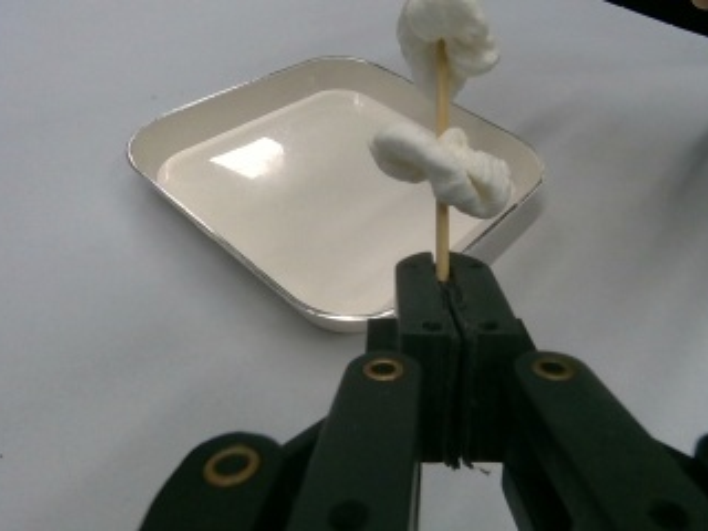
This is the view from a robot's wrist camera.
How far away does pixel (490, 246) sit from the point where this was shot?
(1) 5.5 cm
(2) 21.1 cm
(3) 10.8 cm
(2) 21.1 cm
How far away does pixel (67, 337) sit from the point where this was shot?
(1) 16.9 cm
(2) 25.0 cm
(1) 16.9 cm
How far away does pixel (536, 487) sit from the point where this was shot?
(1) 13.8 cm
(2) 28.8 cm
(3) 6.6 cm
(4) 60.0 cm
(3) 6.6 cm
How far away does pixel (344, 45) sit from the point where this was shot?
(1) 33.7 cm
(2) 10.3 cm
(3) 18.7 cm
(1) 33.7 cm
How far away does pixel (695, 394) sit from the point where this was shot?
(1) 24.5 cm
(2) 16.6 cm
(2) 16.6 cm
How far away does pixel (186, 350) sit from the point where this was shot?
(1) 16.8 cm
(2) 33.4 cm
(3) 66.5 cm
(1) 16.8 cm
